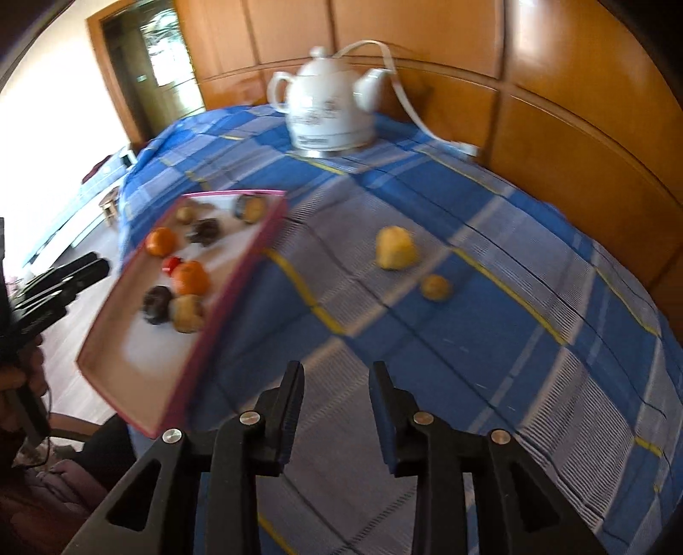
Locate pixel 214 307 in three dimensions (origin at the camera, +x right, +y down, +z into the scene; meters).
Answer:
(-0.106, 0.008, 0.212)

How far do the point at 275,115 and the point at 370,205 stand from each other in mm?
540

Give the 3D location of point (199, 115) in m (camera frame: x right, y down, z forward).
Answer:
(-0.509, -0.682, 0.706)

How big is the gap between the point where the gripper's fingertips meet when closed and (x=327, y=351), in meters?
0.086

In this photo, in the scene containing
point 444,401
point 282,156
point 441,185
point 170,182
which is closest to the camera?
point 444,401

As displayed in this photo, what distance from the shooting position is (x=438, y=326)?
0.718ft

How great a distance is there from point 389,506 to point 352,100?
0.487 meters

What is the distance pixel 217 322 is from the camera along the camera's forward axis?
0.219m

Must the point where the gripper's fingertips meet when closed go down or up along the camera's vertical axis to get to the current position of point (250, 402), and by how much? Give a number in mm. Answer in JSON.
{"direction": "down", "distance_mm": 48}

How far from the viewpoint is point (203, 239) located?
286 mm

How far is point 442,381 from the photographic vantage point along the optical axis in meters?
0.192

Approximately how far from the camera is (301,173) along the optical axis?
0.371 m

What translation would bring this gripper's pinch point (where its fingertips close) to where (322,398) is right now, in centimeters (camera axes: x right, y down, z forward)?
(-1.2, 4.2, 6.3)

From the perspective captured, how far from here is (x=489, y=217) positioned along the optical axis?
0.940 feet

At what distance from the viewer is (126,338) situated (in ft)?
0.777

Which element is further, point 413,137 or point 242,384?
point 413,137

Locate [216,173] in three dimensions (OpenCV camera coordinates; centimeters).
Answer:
(-21.5, -22.2, 39.7)

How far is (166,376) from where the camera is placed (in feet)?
0.679

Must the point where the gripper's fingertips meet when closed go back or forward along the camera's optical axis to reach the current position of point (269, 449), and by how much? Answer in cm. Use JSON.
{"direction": "back", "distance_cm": 6.3}

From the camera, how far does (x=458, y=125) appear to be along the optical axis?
0.356 m

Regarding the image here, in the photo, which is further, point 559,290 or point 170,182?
point 170,182

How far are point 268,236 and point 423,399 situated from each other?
0.227 m

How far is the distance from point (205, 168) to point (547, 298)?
1.944 feet

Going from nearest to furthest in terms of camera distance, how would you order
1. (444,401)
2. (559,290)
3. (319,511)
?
(319,511), (444,401), (559,290)

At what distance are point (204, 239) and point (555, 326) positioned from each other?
1.341 ft

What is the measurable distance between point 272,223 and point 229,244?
6.0 cm

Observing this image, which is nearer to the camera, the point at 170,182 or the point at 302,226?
the point at 302,226
